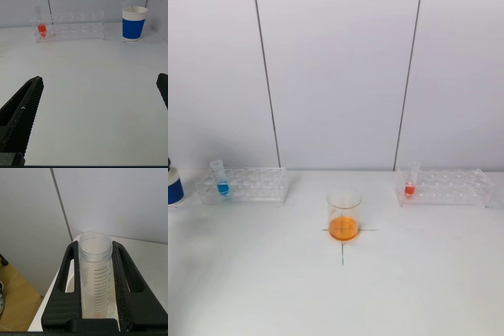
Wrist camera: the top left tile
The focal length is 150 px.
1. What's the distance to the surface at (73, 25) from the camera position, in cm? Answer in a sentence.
The surface at (73, 25) is at a depth of 55.7 cm.
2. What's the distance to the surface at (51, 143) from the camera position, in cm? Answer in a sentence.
The surface at (51, 143) is at a depth of 23.3 cm.
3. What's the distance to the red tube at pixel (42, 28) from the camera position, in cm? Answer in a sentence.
The red tube at pixel (42, 28) is at a depth of 51.0 cm.
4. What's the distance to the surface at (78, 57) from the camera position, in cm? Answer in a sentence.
The surface at (78, 57) is at a depth of 43.6 cm.
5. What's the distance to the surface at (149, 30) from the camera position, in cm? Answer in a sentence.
The surface at (149, 30) is at a depth of 56.9 cm.
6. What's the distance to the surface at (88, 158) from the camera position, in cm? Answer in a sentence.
The surface at (88, 158) is at a depth of 21.2 cm.
